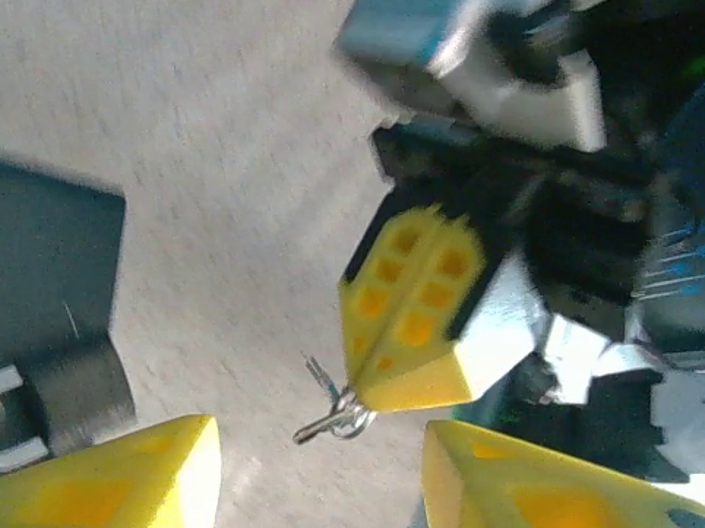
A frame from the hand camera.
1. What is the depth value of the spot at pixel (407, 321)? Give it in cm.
~18.2cm
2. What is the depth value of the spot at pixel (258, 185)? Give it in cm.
~41.2cm
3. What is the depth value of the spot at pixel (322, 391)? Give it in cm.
~41.4cm
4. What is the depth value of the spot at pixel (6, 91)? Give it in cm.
~30.0cm
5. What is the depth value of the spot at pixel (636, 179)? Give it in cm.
~17.2cm
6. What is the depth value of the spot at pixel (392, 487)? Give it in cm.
~44.2cm
